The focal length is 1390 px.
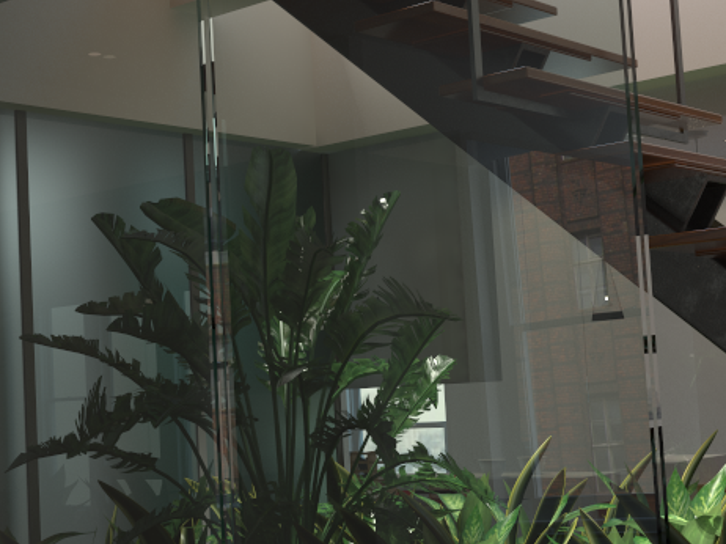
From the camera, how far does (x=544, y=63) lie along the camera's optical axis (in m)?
2.20

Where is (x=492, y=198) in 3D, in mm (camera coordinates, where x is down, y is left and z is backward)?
(-118, -210, -2253)

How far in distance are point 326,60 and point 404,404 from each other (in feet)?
2.08

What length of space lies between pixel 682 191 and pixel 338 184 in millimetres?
687

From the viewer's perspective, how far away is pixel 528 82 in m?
2.21

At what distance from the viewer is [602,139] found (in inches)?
83.7

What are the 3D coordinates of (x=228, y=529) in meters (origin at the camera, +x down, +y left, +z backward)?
(0.48, 0.25, -2.63)

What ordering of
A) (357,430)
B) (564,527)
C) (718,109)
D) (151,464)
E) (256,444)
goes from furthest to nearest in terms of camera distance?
(718,109) → (151,464) → (256,444) → (357,430) → (564,527)

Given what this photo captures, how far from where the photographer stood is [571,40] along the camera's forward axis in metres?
2.17

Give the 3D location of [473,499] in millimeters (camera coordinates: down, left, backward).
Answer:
(368, -180, -2262)

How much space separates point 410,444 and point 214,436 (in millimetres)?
477

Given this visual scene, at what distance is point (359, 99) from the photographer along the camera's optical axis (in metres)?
2.44

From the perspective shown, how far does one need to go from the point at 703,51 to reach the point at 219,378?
2.53m

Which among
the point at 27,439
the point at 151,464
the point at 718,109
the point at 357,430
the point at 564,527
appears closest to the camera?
the point at 564,527

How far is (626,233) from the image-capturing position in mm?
2093

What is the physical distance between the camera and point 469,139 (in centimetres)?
229

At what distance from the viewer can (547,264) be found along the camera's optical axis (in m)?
2.18

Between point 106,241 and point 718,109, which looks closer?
point 106,241

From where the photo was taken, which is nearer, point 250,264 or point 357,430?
point 357,430

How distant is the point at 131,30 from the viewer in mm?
2849

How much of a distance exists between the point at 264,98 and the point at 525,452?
85 cm

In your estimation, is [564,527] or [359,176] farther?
[359,176]

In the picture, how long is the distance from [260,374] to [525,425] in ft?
1.94
